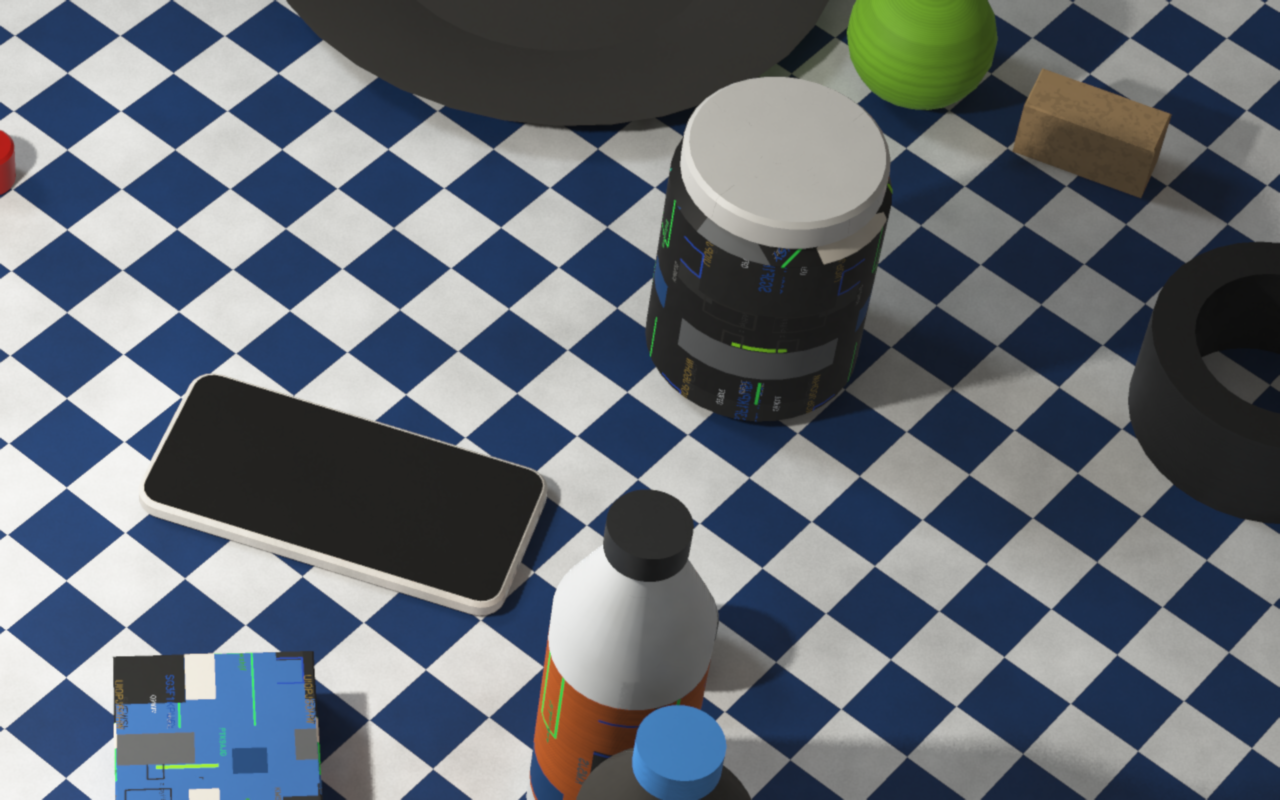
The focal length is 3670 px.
* **the bottle at (x=621, y=642) depth estimate (meters):** 1.26
* **viewer distance to the phone at (x=344, y=493) (meters):** 1.45
* **the jar at (x=768, y=248) camera depth (meters):** 1.42
* **the spot at pixel (x=60, y=679) camera distance (meters):** 1.39
